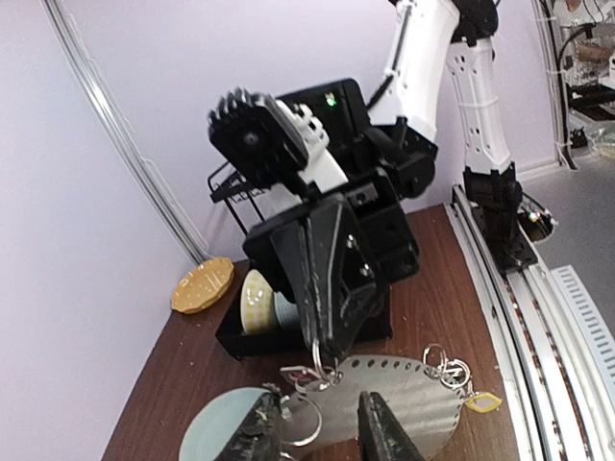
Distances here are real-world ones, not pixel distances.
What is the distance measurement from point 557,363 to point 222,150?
16.75 inches

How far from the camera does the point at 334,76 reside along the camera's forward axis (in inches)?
23.77

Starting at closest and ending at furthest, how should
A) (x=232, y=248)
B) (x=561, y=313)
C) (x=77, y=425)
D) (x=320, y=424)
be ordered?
(x=320, y=424) < (x=561, y=313) < (x=77, y=425) < (x=232, y=248)

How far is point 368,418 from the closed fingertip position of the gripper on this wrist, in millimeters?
21

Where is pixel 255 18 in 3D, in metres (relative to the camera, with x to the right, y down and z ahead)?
(-0.126, -0.451, 0.547)

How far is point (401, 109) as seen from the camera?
28.3cm

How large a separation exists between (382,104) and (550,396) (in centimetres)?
38.1

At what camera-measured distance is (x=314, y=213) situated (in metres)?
0.176

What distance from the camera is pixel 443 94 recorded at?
574 millimetres

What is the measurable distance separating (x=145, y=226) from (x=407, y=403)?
81.1cm

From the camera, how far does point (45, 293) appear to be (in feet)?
1.531

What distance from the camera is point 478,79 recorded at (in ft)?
1.153

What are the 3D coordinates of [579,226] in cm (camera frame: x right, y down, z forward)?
(46.3, -2.4, 44.0)

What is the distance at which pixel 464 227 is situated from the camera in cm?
59.1

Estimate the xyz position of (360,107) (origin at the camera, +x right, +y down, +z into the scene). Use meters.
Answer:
(0.037, -0.112, 0.255)

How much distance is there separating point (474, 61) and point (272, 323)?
48.0cm

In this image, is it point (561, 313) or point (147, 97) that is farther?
point (147, 97)

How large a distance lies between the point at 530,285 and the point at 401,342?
217mm

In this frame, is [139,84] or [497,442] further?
[139,84]

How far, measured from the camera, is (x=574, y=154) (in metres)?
0.593

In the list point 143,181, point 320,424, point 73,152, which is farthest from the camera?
point 143,181

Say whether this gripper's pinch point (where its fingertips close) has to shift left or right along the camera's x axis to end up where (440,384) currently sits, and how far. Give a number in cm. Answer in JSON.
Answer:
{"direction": "right", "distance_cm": 6.5}

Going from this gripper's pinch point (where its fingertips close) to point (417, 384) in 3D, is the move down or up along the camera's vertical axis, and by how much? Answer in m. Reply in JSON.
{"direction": "down", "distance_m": 0.021}

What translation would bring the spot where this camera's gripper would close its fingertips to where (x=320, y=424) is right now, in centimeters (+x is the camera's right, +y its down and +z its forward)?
(0.1, 3.0, 3.5)

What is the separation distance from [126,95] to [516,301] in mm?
940

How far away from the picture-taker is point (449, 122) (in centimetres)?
60.7

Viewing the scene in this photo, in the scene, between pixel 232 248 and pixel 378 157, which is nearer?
pixel 378 157
